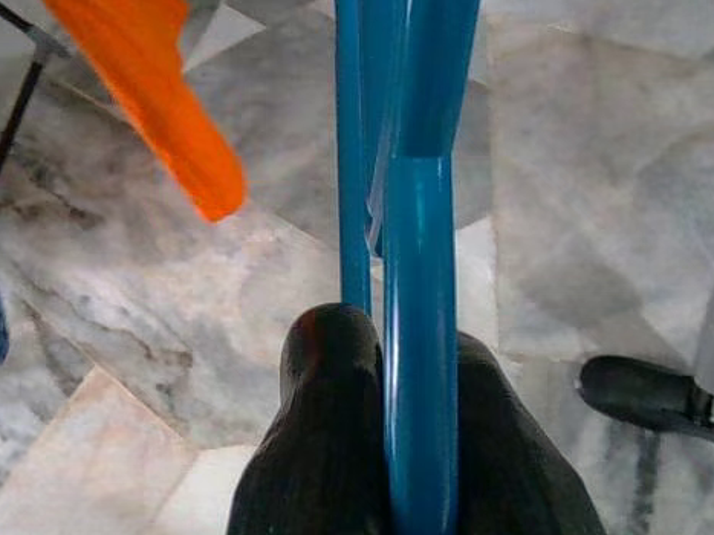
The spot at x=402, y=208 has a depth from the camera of 2.5 inches.
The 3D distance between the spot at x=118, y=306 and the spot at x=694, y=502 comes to 28.5 inches.
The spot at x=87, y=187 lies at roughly 36.1 inches from the camera.
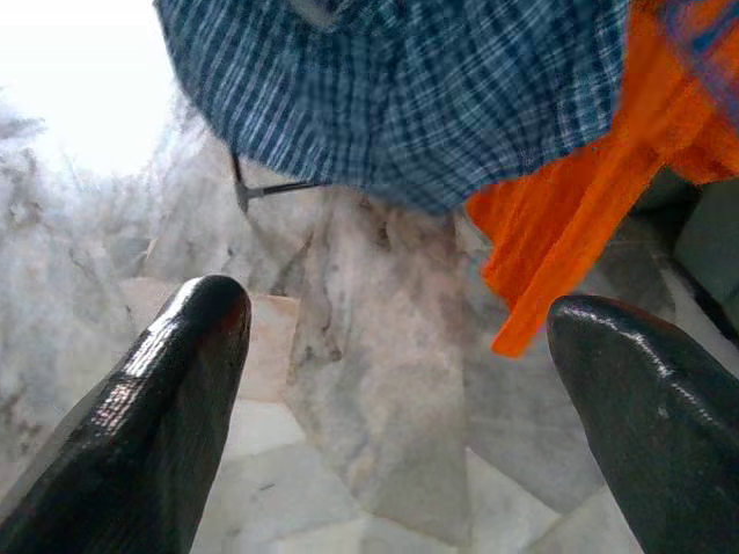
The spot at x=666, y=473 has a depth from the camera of 2.6 inches.
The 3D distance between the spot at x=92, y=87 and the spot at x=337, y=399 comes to 39.3 inches.
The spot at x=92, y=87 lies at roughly 45.5 inches from the camera.
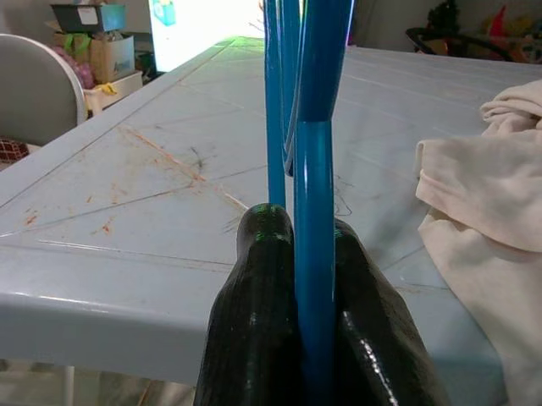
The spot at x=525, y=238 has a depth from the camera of 6.5 inches.
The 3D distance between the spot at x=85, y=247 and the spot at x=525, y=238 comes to 8.6 inches.
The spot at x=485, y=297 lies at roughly 5.8 inches from the camera.
